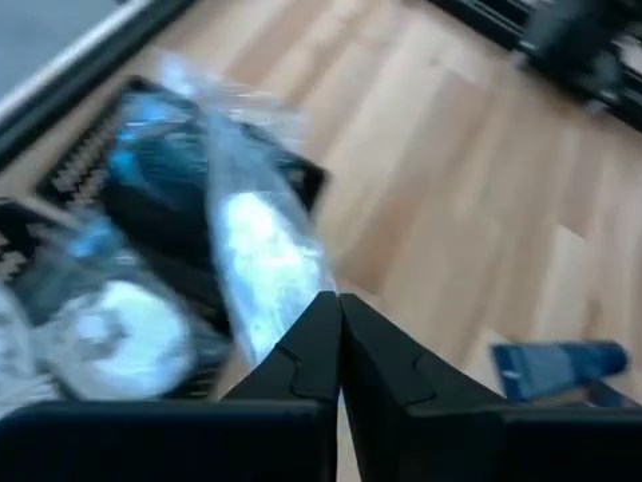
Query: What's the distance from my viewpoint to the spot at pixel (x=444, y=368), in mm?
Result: 68 mm.
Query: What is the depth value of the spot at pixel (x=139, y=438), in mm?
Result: 33 mm.
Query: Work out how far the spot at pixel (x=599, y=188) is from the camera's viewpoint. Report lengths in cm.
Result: 48.2 cm.
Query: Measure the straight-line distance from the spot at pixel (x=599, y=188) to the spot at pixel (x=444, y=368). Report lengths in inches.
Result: 19.9 in.
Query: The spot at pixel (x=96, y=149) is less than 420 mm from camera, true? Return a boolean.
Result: True
